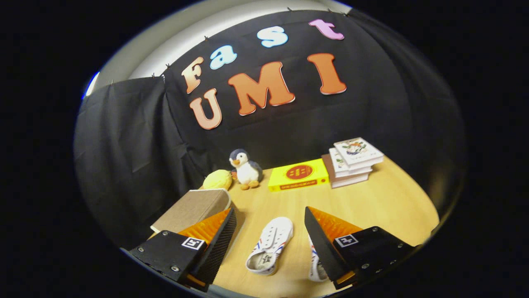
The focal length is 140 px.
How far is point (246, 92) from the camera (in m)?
0.777
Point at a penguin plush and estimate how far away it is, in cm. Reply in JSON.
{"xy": [247, 168], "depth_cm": 67.1}
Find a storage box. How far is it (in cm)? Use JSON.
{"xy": [194, 208], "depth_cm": 32.6}
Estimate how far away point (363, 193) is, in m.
0.377
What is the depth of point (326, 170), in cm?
55.9
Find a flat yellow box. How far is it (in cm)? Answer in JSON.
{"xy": [298, 174], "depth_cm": 59.6}
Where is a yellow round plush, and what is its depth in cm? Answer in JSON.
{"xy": [218, 179], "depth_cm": 66.9}
